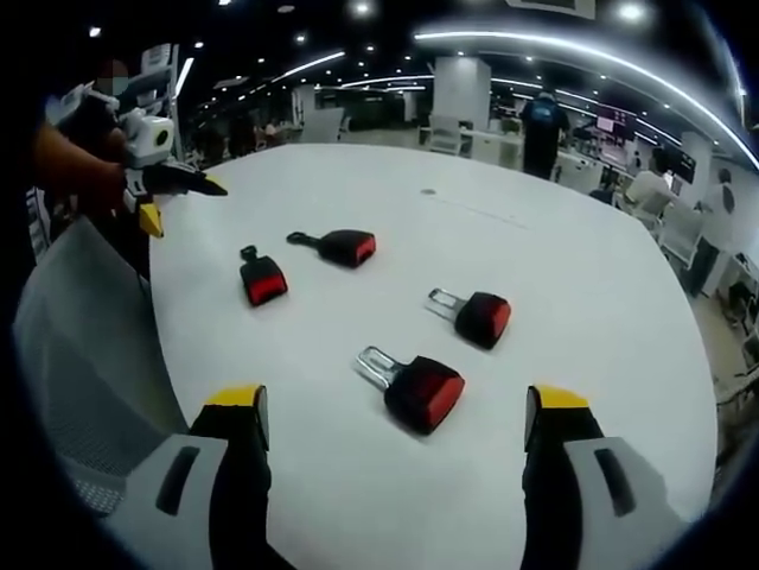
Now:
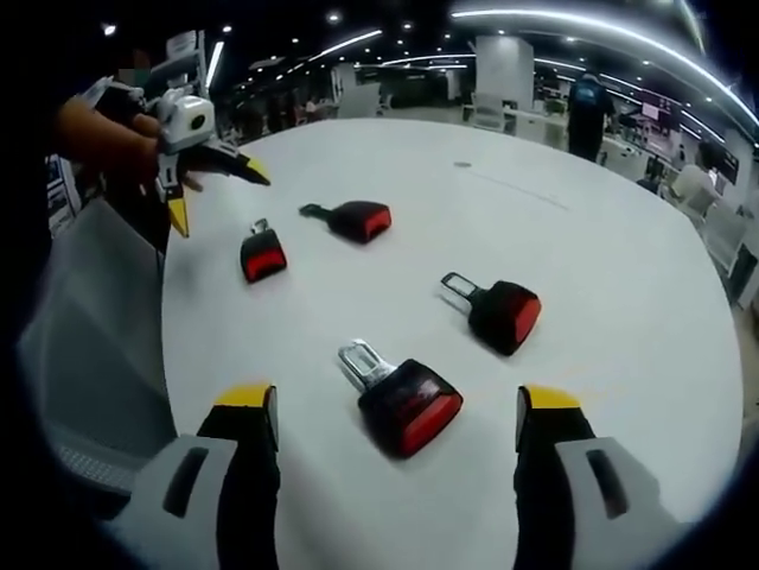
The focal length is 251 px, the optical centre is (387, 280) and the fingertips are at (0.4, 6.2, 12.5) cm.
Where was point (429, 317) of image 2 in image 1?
[421, 325]
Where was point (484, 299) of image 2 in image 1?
[465, 308]
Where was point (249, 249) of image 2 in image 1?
[250, 276]
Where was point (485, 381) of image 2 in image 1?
[474, 369]
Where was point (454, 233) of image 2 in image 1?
[430, 255]
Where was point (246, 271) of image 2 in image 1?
[250, 296]
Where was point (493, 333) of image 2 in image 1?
[475, 333]
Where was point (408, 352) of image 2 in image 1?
[413, 351]
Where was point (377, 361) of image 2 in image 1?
[391, 360]
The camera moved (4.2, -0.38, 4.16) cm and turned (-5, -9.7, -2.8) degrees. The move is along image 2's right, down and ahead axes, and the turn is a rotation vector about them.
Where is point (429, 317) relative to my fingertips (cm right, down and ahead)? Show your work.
In image 1: (421, 325)
Lens distortion: small
Without the rotation = (421, 325) rotated by (5, 9.7, 2.8) degrees = (463, 307)
Shift in x = 463 - 429 = 34 px
Pixels from centre = 463 - 387 = 76 px
Depth = (focal length * move right - pixels from centre * move ahead) / shift = (251 * 4.2 - 76 * 4.16) / 34 = (1054.2 - 316.16) / 34 = 738.04 / 34 = 21.7 cm
Right of the camera = (x - centre x) * depth / focal length = (429 - 387) * 21.7 / 251 = 3.6 cm
Down from the camera = (y - centre y) * depth / focal length = (317 - 280) * 21.7 / 251 = 3.2 cm
Offset = (right, down, depth) - fingertips = (3.6, 3.2, 21.7) - (0.4, 6.2, 12.5) = (3.2, -3.0, 9.2) cm
Is that point where the fingertips would close? no
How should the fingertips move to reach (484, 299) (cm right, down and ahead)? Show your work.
In image 1: (465, 308)
Lens distortion: small
Without the rotation = (465, 308) rotated by (5, 9.7, 2.8) degrees = (513, 292)
Shift in x = 513 - 484 = 29 px
Pixels from centre = 513 - 387 = 126 px
Depth = (focal length * move right - pixels from centre * move ahead) / shift = (251 * 4.2 - 126 * 4.16) / 29 = (1054.2 - 524.16) / 29 = 530.04 / 29 = 18.3 cm
Right of the camera ≈ 7.5 cm
Down from the camera ≈ 1.5 cm
Offset = (right, down, depth) - fingertips = (7.5, 1.5, 18.3) - (0.4, 6.2, 12.5) = (7.1, -4.7, 5.8) cm
Is that point where the fingertips would close? no
